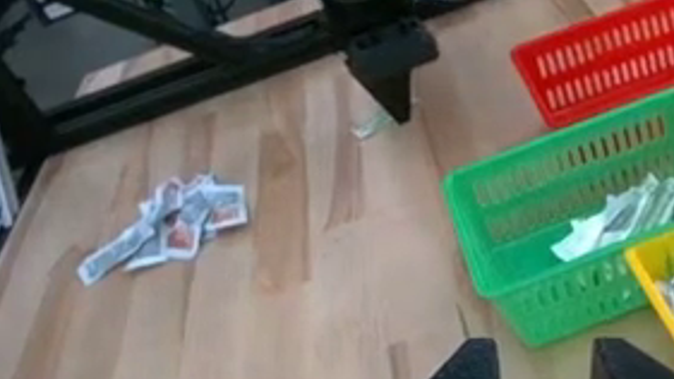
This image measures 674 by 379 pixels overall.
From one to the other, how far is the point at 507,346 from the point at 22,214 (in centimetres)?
51.7

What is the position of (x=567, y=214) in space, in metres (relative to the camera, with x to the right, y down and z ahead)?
(0.139, 0.015, 0.453)

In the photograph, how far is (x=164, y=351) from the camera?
51.4cm

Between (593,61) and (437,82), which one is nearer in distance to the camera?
(593,61)

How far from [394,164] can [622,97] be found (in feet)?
0.57

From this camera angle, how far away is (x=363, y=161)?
60.5 cm

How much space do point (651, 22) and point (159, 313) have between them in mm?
391

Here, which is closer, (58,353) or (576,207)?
(576,207)

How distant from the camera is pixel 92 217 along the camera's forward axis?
703mm

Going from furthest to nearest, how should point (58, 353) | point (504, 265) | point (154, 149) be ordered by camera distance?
point (154, 149) → point (58, 353) → point (504, 265)

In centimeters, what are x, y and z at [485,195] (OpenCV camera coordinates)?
(8.7, 0.3, 44.4)

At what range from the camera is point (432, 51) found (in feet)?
1.73

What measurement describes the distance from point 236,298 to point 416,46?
0.669 ft

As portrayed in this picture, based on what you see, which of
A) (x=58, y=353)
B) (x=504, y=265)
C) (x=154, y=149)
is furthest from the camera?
(x=154, y=149)

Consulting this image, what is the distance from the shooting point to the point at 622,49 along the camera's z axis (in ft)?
1.72

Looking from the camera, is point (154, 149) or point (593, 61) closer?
point (593, 61)

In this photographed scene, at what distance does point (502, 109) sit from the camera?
1.927 ft

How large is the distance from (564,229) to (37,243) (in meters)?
0.46

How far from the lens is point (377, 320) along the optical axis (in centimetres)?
45.7

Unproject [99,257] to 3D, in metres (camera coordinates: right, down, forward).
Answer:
(-0.174, 0.053, 0.628)

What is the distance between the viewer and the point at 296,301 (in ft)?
1.65

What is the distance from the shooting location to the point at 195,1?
195.7cm

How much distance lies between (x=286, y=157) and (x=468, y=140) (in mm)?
161
